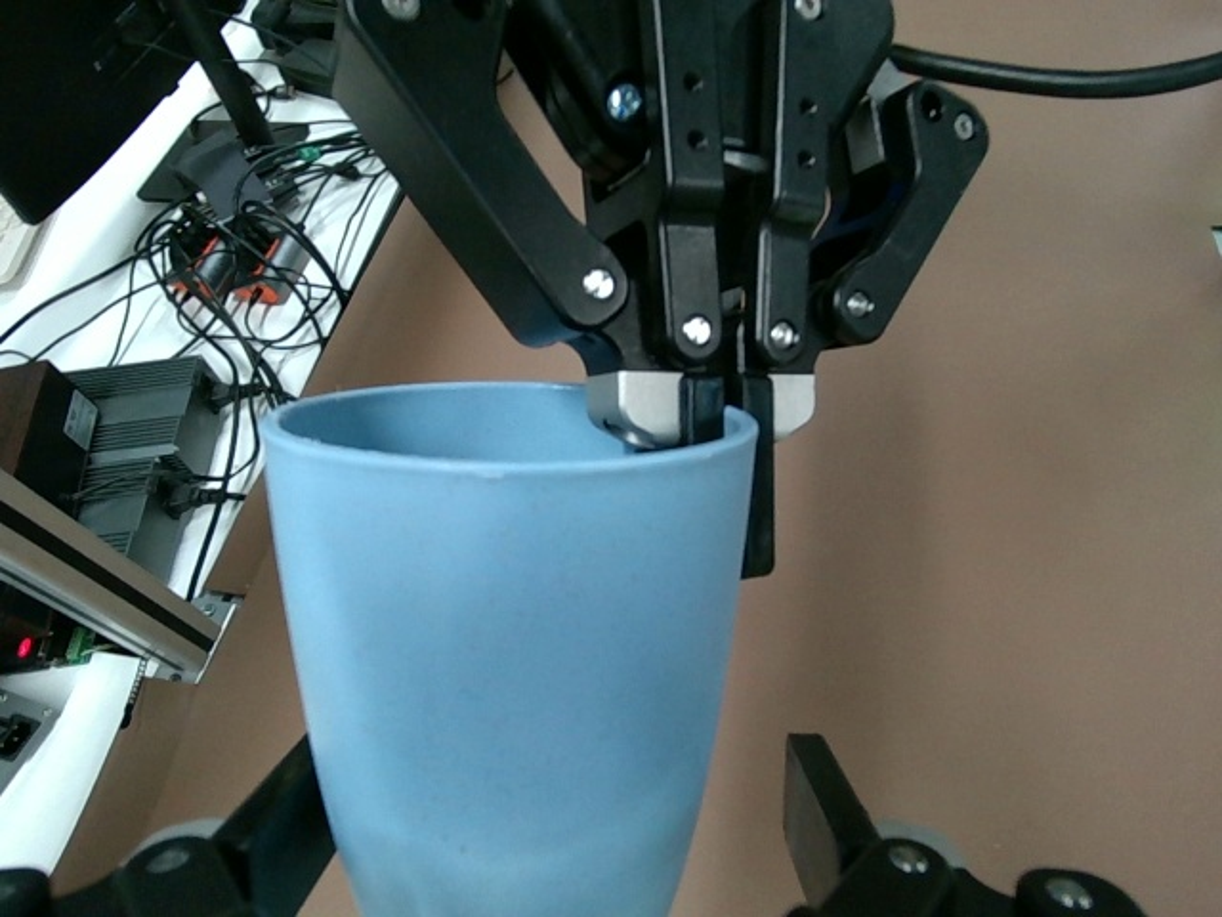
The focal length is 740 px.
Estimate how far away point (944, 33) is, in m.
1.024
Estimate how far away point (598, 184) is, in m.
0.140
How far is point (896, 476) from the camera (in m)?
0.653
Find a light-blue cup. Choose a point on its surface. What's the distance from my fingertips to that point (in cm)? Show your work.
Where the fingertips would meet: pixel (570, 746), depth: about 16.4 cm
Light-blue cup: pixel (510, 583), depth: about 9.6 cm
Forward = object depth - fingertip depth = 9.6 - 16.4 = -6.8 cm
Right of the fingertips: about -0.3 cm
Down from the fingertips: about -4.7 cm
Total distance = sqrt(forward^2 + right^2 + down^2) = sqrt((-6.8)^2 + (-0.3)^2 + (-4.7)^2) = 8.3 cm
